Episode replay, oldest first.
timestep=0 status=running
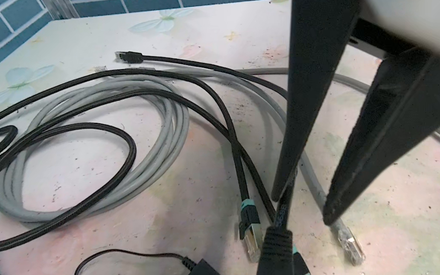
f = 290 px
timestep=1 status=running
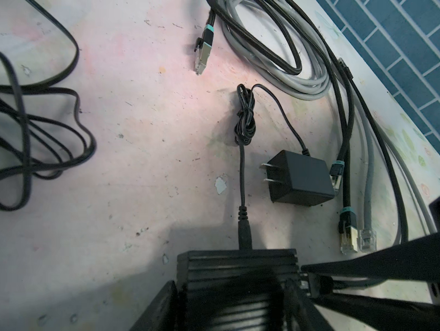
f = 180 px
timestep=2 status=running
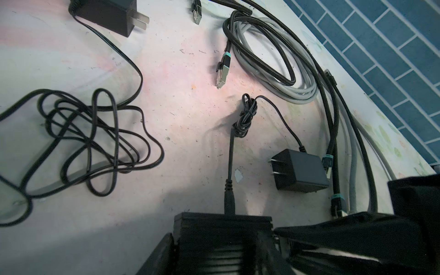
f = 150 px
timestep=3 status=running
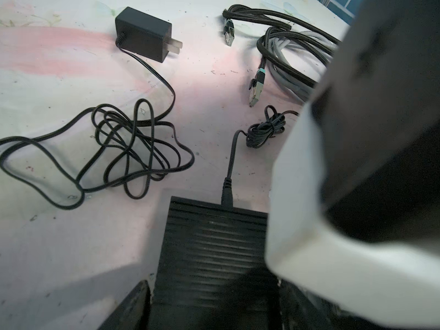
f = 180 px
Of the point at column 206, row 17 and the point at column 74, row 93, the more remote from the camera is the point at column 206, row 17.
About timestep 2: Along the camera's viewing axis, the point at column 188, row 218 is 3.5 inches out.
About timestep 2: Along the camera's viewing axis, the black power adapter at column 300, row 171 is 5.9 inches out.
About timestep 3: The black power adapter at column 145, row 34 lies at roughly 7.8 inches from the camera.
